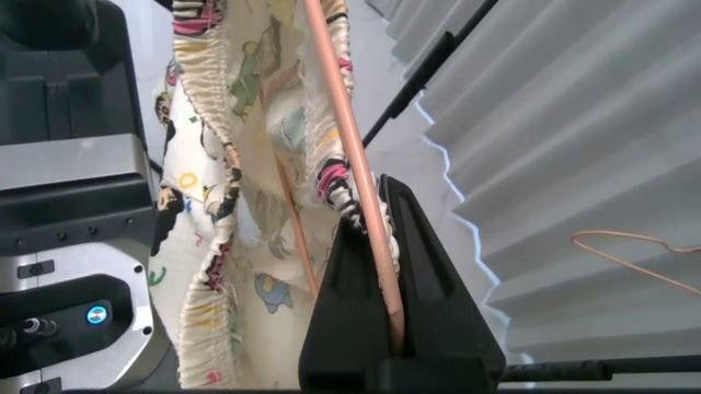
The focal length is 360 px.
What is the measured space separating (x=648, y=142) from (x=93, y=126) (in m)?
1.287

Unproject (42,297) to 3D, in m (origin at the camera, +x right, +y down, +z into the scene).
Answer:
(-0.282, 0.095, 0.324)

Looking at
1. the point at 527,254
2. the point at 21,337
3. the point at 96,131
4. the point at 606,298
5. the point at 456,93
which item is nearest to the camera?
the point at 21,337

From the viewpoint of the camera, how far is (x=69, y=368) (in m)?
0.306

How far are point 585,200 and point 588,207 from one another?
0.083 feet

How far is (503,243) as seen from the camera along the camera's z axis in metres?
1.431

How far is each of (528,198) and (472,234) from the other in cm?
31.3

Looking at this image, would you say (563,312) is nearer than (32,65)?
No

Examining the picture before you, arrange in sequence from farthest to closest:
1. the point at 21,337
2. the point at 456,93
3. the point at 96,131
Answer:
the point at 456,93, the point at 96,131, the point at 21,337

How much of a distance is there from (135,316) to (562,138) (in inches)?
52.05

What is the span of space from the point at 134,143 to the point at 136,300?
0.555 feet

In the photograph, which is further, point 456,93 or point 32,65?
point 456,93

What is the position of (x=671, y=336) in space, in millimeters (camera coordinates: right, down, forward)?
(859, 379, 933)

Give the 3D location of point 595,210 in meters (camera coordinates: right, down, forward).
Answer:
(0.786, 0.053, 1.123)

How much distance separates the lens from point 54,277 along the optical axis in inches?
13.03

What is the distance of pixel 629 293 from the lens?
3.408 ft

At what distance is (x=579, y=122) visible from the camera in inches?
45.87

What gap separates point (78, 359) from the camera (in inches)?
12.25

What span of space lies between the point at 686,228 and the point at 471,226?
742 millimetres

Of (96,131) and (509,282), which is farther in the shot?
(509,282)

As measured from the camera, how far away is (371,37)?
6.301ft

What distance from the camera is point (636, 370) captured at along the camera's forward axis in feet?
1.750

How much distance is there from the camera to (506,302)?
1.373m
